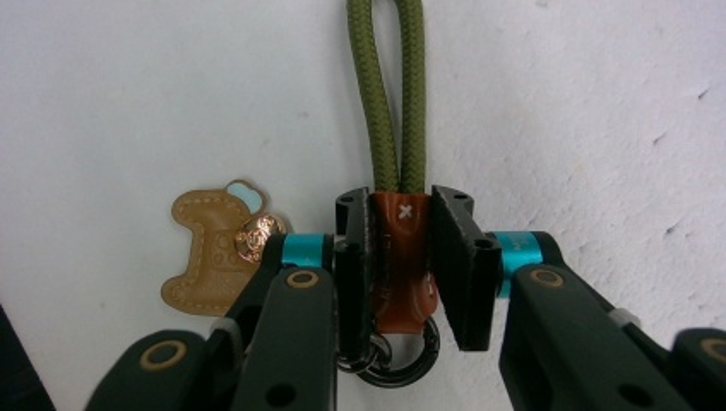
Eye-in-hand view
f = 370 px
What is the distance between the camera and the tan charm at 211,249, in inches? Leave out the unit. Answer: 4.5
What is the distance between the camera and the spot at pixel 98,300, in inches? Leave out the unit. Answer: 4.5
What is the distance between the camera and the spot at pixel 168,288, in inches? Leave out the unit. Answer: 4.5
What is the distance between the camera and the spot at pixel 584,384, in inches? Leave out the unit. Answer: 1.8
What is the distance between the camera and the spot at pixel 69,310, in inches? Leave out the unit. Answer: 4.5
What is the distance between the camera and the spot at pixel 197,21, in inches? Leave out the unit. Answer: 4.4
